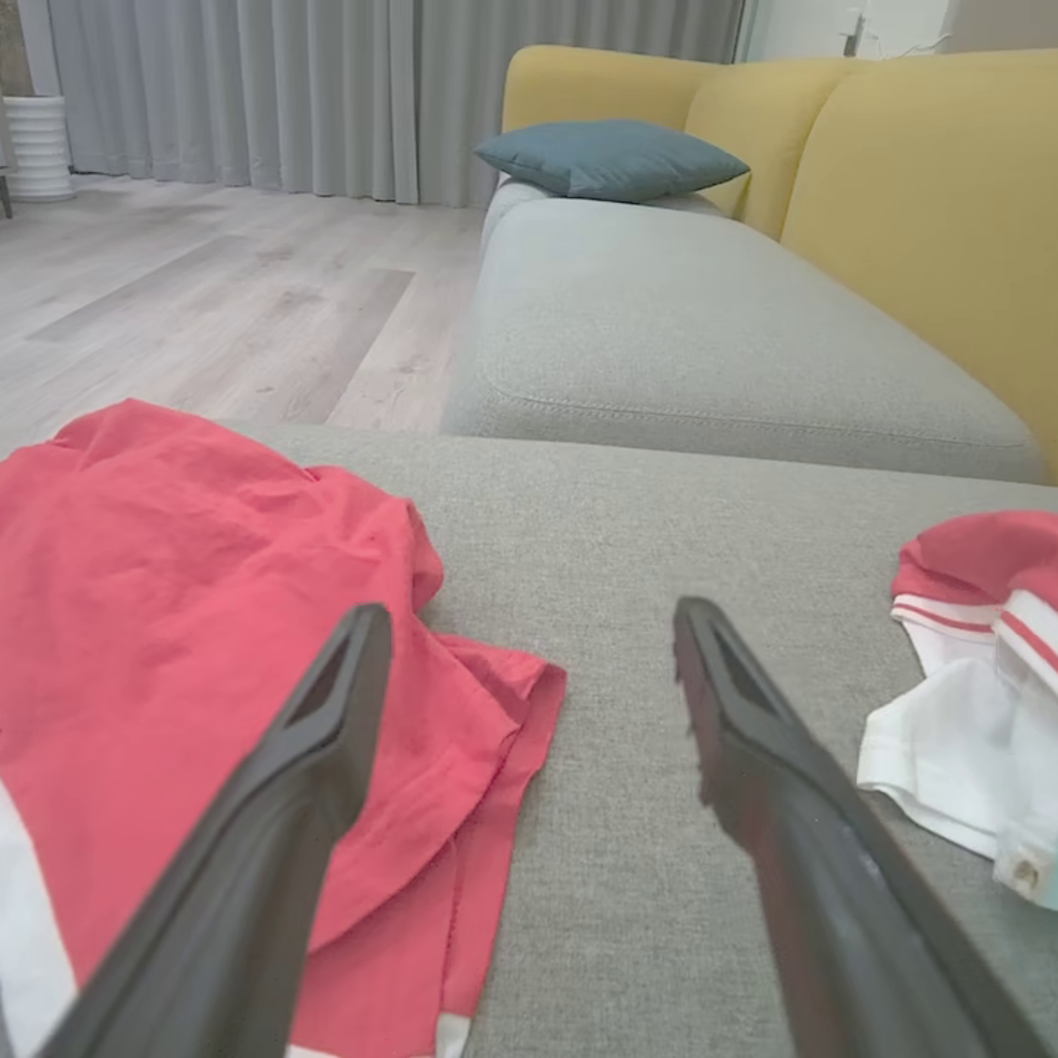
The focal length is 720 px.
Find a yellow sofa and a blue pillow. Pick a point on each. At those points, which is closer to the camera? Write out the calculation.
Yellow sofa: pixel (1057, 191), depth: about 72.6 cm
Blue pillow: pixel (609, 153), depth: about 155.5 cm
Depths: 72.6 < 155.5
Answer: yellow sofa
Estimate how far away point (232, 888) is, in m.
0.06
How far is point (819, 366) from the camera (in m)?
0.68
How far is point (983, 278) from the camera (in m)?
0.83
